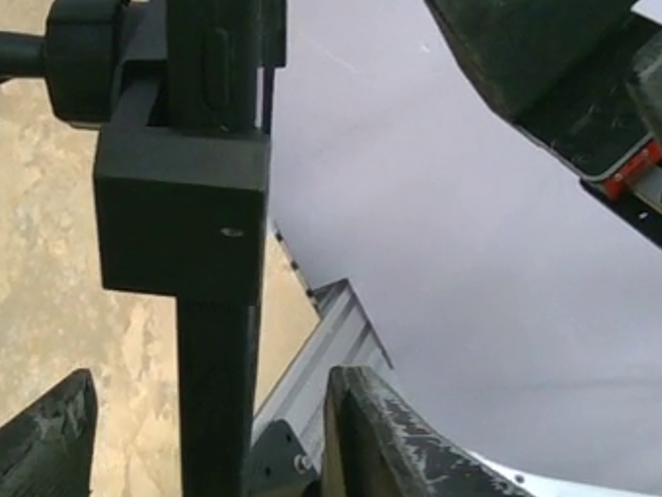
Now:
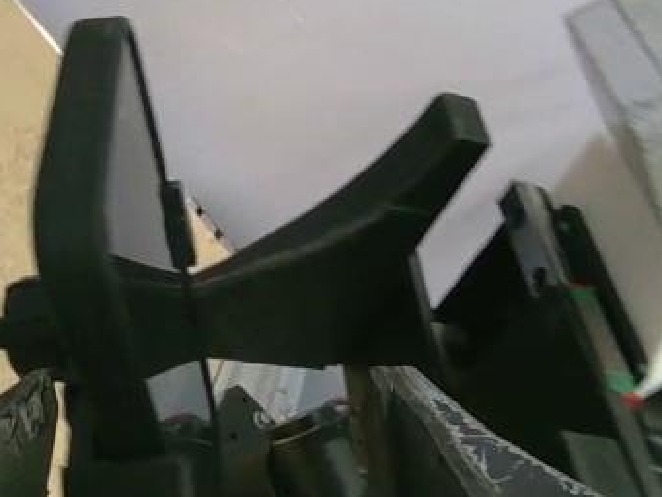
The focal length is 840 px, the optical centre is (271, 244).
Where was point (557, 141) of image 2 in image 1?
out of view
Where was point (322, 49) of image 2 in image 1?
[440, 82]
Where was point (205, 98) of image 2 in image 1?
[307, 117]
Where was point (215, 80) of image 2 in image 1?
[321, 100]
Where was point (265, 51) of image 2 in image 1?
[380, 76]
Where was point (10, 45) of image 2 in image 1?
hidden
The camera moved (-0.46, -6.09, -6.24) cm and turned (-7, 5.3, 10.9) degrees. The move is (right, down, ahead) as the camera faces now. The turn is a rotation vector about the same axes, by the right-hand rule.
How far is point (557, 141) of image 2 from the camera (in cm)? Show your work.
Same point in image 1: out of view, so can't triangulate
Estimated depth ≈ 72.4 cm
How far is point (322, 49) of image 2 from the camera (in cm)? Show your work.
Same point in image 1: (440, 82)
Lens distortion: small
Corrected for the turn = (440, 82) rotated by (7, -5.3, -10.9) degrees = (321, -47)
Disparity in y = -47 - 49 = -96 px
Pixels from centre = -47 - 244 = -291 px
Depth = (focal length · move down - pixels from centre · move ahead) / disparity = (840 · (-6.09) - (-291) · (-6.24)) / (-96) = (-5115.6 - 1815.84) / (-96) = -6931.44 / (-96) = 72.2 cm
